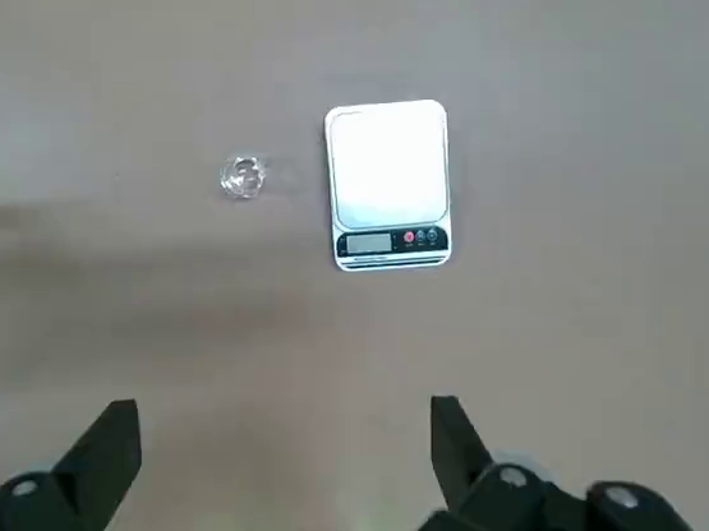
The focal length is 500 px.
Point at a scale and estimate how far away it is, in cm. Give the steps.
Position in the image: (387, 148)
Endpoints: (384, 103), (396, 267)
Size in pixels = sqrt((396 - 384)^2 + (267 - 103)^2) = 164 px
Real size ≈ 20.2 cm
Distance = focal length * real size / size in pixels = 500 * 20.2 / 164 = 61.6 cm
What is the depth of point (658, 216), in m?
0.63
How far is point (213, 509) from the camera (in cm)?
68.3
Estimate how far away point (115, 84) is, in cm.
61.7
